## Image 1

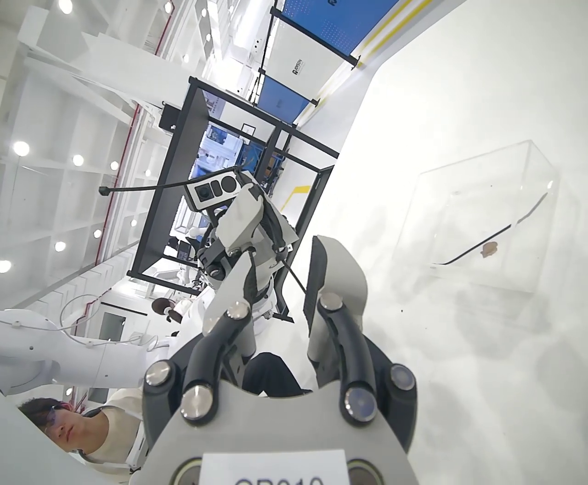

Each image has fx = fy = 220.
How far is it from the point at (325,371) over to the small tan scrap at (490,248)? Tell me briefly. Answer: Best guess: 0.18 m.
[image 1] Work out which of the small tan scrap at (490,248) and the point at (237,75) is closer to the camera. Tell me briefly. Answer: The small tan scrap at (490,248), by the look of it.
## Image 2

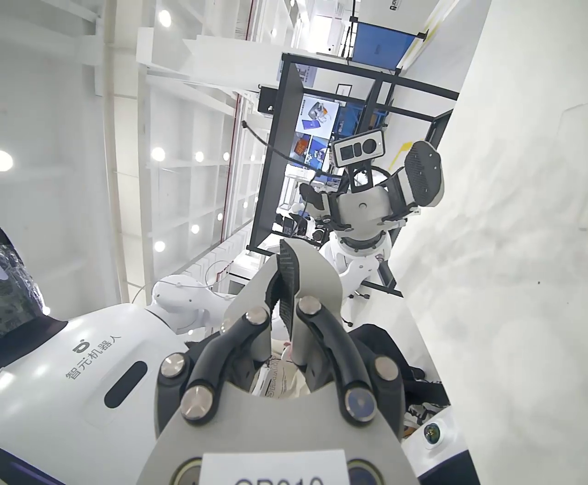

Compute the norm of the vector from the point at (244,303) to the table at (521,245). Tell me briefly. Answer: Roughly 0.28 m.
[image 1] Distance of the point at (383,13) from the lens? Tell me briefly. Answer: Its depth is about 2.13 m.
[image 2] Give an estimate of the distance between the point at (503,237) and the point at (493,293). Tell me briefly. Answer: Just about 0.06 m.
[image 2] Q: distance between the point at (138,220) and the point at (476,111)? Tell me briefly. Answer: It comes to 3.51 m.
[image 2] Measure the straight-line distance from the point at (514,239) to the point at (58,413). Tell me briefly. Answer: Around 0.55 m.
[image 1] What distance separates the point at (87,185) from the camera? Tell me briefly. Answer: Roughly 3.55 m.
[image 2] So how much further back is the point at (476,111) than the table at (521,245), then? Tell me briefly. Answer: 0.14 m, approximately.
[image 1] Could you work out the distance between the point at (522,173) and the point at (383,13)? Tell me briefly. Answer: They're about 3.21 m apart.
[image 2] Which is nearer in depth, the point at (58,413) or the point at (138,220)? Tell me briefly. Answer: The point at (58,413) sits closer.
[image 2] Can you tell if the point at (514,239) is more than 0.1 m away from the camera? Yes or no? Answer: Yes
